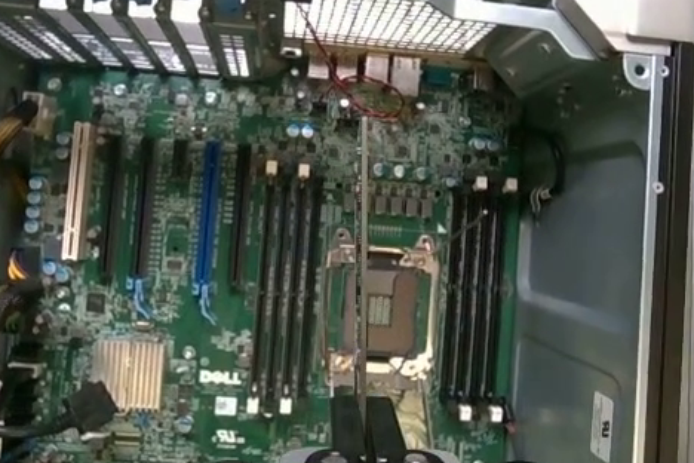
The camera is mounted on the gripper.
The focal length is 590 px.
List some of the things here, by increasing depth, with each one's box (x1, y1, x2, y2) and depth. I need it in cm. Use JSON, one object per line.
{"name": "black cable connector", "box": [7, 278, 44, 301], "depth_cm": 31.0}
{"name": "black cable connector", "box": [7, 99, 39, 125], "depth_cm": 31.9}
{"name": "black cable connector", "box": [64, 381, 119, 433], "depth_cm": 31.9}
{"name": "thin red wire", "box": [297, 4, 406, 122], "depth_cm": 38.7}

